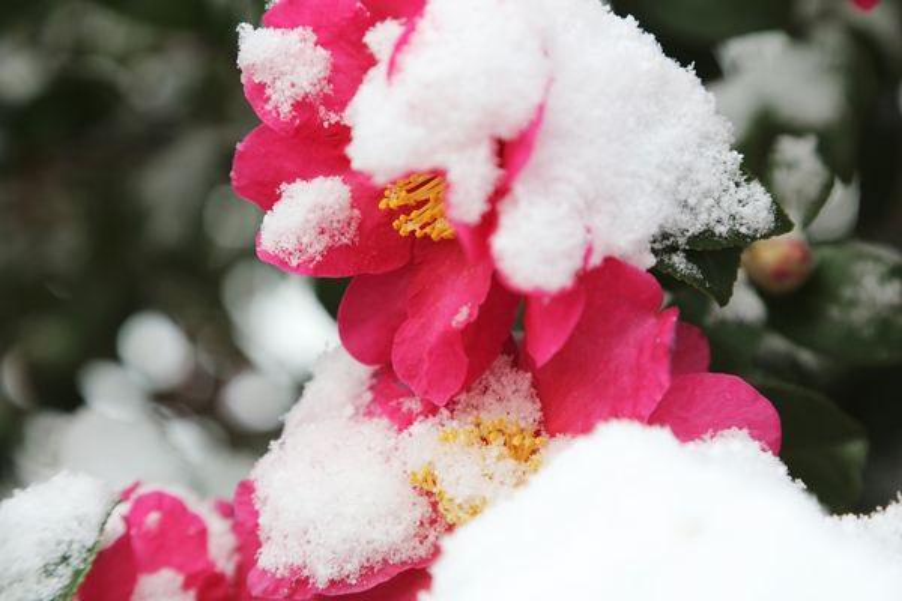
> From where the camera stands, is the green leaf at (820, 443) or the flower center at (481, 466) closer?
The flower center.
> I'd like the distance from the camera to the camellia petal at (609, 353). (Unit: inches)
Around 6.5 in.
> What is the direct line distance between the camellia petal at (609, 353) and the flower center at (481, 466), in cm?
Around 2.2 cm.
